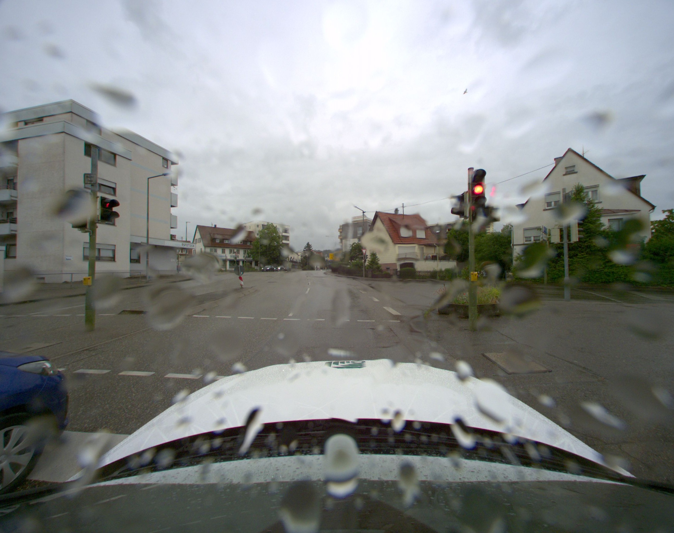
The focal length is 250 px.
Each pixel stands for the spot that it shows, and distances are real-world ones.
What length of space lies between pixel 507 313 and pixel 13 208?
121ft

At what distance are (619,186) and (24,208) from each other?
47.4 metres

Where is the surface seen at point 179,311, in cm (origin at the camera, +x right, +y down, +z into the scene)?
(-489, 137, 759)

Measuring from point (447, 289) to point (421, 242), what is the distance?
28.3 metres

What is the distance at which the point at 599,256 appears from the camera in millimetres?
17698

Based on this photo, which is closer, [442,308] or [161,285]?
[442,308]

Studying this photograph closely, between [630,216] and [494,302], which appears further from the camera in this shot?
[630,216]

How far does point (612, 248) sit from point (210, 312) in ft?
80.8

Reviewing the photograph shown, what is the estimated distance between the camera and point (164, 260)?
3070 cm

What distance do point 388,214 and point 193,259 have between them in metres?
63.5

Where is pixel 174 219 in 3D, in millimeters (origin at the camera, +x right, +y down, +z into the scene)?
(-21301, -5693, 32023)

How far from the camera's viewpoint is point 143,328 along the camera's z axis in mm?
6033

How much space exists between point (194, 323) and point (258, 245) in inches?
2669

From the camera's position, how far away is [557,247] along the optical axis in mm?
19478

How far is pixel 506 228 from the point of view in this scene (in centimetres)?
2911

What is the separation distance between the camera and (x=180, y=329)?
6006 millimetres

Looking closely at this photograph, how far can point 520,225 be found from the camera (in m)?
23.3

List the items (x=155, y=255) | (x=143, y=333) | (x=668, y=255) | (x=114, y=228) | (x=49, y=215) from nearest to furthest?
(x=143, y=333) → (x=668, y=255) → (x=49, y=215) → (x=114, y=228) → (x=155, y=255)

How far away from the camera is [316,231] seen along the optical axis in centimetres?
6169

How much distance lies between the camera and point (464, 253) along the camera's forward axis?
128 ft

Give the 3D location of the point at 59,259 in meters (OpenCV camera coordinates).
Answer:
(-22.38, -0.46, 19.98)

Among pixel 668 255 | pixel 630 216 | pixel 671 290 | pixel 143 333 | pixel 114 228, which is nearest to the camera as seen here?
pixel 143 333
